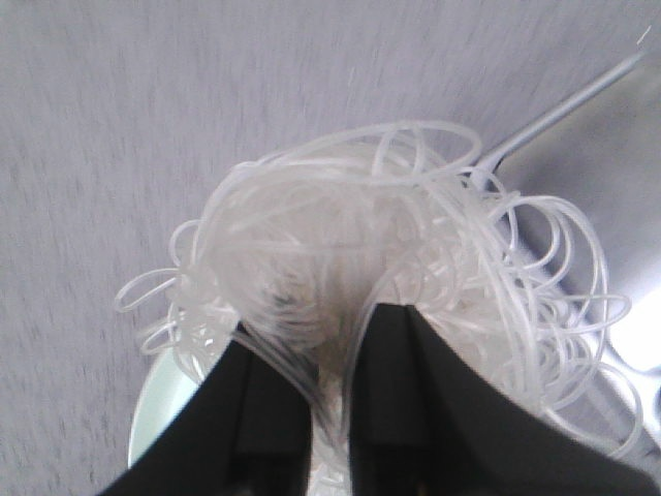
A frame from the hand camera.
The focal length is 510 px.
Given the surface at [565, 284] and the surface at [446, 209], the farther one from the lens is the surface at [565, 284].
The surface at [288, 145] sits 15.0 inches from the camera.
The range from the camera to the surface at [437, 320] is 5.7 inches.
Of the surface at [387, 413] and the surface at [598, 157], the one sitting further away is the surface at [598, 157].
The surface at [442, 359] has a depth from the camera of 3.4 inches.
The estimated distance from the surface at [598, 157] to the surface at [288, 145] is 8.3 inches.
